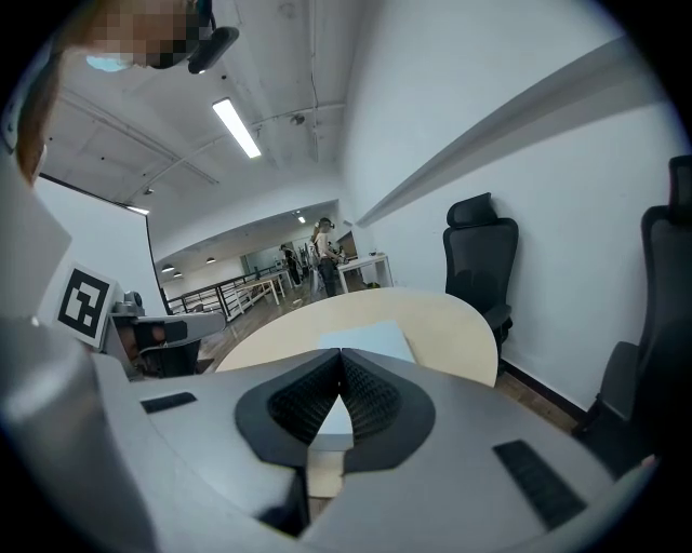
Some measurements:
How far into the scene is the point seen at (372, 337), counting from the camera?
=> 0.41 m.
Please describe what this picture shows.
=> The picture is a wide-angle view from above a gripper facing a round, light-coloured table in a white-walled room, with black office chairs to the right and people in the background.
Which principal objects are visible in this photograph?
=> The photograph shows a gripper, a round table, a light blue item on the table, black office chairs, a printed marker, and several people.
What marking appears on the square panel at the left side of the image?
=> The panel bears a black-and-white, blocky pattern resembling a fiducial marker.
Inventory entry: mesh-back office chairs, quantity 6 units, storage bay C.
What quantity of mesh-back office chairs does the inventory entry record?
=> The inventory entry records 6 units.
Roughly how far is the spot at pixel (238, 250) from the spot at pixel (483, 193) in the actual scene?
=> 5.38 m.
